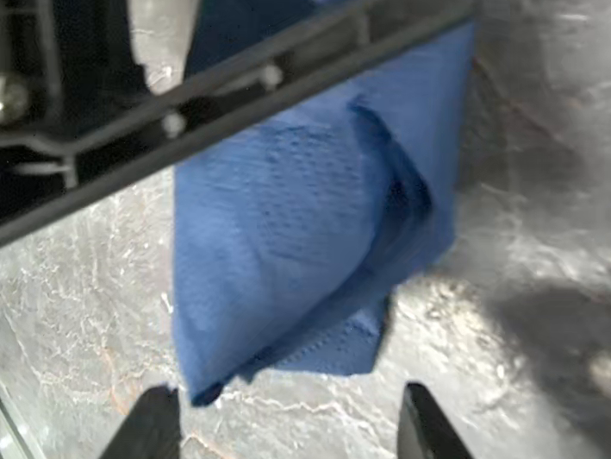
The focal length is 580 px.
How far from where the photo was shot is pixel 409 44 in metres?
0.079

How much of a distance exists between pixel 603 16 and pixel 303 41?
0.162 ft

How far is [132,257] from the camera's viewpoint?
0.685ft

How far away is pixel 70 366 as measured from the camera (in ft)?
0.855

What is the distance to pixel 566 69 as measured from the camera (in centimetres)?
9.5

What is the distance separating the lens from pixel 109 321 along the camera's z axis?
22.9 centimetres

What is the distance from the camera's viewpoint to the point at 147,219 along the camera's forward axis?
0.198 meters

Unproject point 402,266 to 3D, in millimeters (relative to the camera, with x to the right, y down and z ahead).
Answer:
(18, 5, 111)

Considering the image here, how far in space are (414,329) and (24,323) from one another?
23.2 cm

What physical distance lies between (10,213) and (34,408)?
24.8 centimetres

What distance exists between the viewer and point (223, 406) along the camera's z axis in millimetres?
182

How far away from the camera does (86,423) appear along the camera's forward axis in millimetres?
254

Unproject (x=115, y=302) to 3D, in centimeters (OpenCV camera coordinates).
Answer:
(-7.0, 2.3, 22.2)

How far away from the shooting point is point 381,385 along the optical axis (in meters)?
0.137

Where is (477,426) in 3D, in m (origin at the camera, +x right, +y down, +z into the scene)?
(0.033, 0.033, 0.122)
